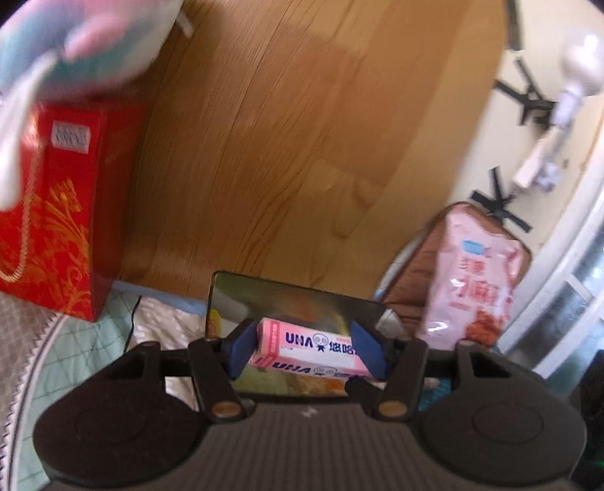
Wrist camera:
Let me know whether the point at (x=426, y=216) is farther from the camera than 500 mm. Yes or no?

No.

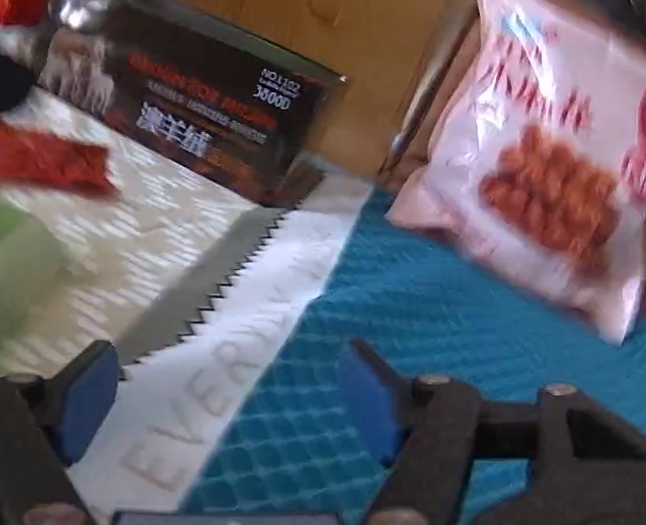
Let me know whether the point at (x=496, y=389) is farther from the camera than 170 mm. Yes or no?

Yes.

